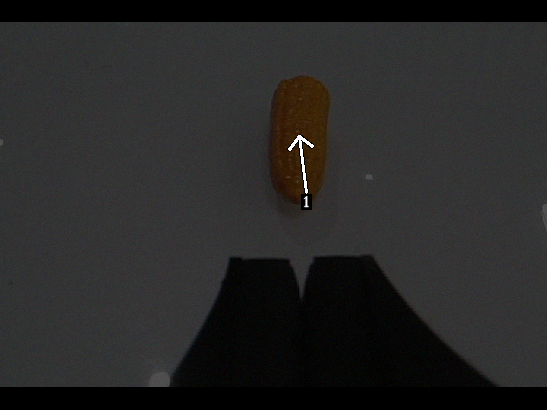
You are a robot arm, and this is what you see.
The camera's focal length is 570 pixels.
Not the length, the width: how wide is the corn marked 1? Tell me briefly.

The estimated width of the corn marked 1 is 4.1 cm.

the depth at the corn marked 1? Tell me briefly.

The scene depth at the corn marked 1 is 39.4 cm.

